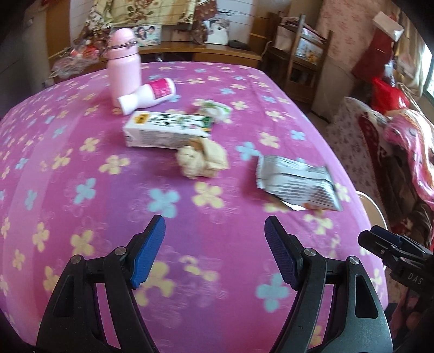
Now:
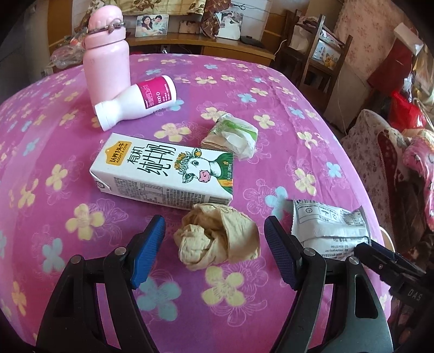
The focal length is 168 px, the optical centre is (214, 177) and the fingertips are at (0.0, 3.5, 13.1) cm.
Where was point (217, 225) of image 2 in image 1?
[199, 146]
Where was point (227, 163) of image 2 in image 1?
[207, 121]
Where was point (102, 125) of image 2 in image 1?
[124, 111]
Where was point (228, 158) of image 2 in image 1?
[208, 119]
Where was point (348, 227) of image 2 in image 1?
[308, 172]
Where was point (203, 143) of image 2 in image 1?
[193, 114]
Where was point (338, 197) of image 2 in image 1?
[300, 152]
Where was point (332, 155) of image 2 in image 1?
[298, 126]
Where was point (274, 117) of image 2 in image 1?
[248, 102]
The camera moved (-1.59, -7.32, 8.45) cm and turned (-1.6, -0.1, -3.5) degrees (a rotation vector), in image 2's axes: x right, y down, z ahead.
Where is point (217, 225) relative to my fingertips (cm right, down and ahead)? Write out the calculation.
Same point in image 1: (199, 146)
Lens distortion: small
Corrected for the turn = (199, 146) rotated by (1.6, 0.1, 3.5) degrees = (201, 140)
Disparity in y = 140 - 225 = -85 px
Pixels from centre = 140 - 177 = -37 px
Depth = (focal length · move down - pixels from centre · move ahead) / disparity = (168 · (-7.32) - (-37) · 8.45) / (-85) = (-1229.76 - (-312.65)) / (-85) = -917.11 / (-85) = 10.8 cm
Right of the camera = (x - centre x) · depth / focal length = (217 - 214) · 10.8 / 168 = 0.2 cm
Down from the camera = (y - centre y) · depth / focal length = (225 - 177) · 10.8 / 168 = 3.1 cm
From the fingertips = (right, down, depth) - fingertips = (0.2, 3.1, 10.8) - (0.0, 3.5, 13.1) = (0.2, -0.4, -2.3) cm
Between the fingers? yes
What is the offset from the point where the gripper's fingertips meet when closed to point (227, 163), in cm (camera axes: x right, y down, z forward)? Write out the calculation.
Same point in image 1: (207, 121)
Lens distortion: small
Corrected for the turn = (207, 121) rotated by (1.6, 0.1, 3.5) degrees = (211, 115)
Disparity in y = 115 - 163 = -48 px
Pixels from centre = 115 - 177 = -62 px
Depth = (focal length · move down - pixels from centre · move ahead) / disparity = (168 · (-7.32) - (-62) · 8.45) / (-48) = (-1229.76 - (-523.9)) / (-48) = -705.86 / (-48) = 14.7 cm
Right of the camera = (x - centre x) · depth / focal length = (227 - 214) · 14.7 / 168 = 1.1 cm
Down from the camera = (y - centre y) · depth / focal length = (163 - 177) · 14.7 / 168 = -1.2 cm
From the fingertips = (right, down, depth) - fingertips = (1.1, -1.2, 14.7) - (0.0, 3.5, 13.1) = (1.1, -4.7, 1.6) cm
Between the fingers? no
